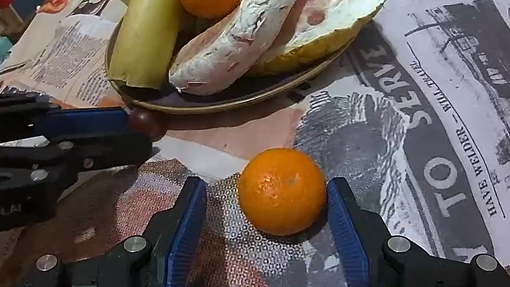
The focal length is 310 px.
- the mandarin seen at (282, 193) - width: 3.3 centimetres.
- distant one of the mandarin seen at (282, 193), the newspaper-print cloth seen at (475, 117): The newspaper-print cloth.
